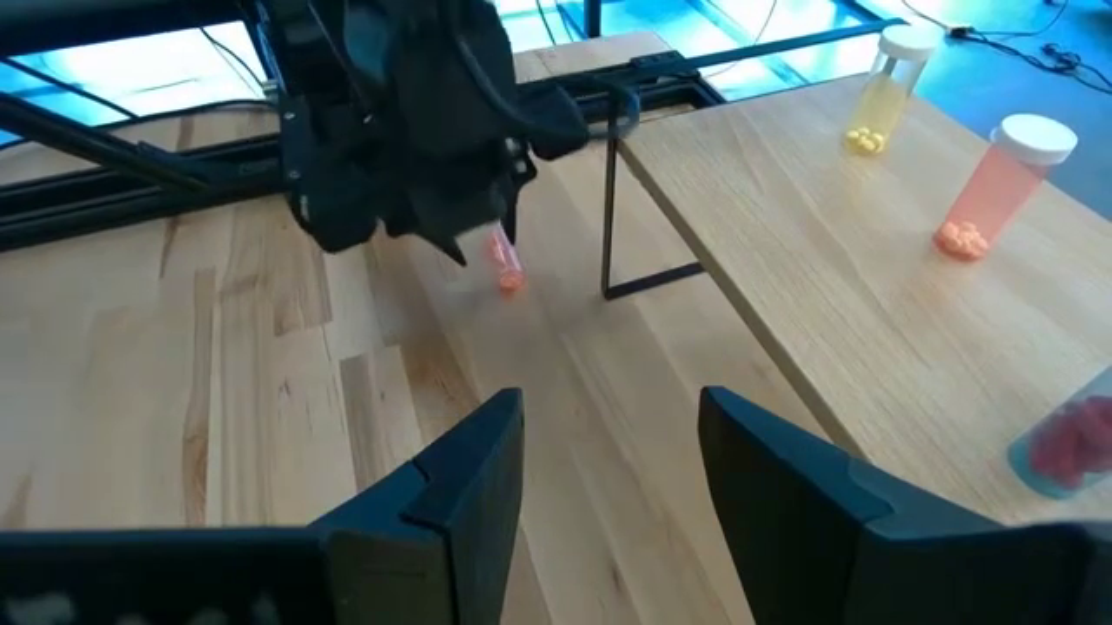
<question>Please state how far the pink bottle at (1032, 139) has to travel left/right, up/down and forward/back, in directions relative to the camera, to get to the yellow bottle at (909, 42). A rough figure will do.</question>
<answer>0.02m left; 0.06m up; 0.05m forward.</answer>
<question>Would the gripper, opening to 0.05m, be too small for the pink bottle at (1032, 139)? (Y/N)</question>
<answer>N.</answer>
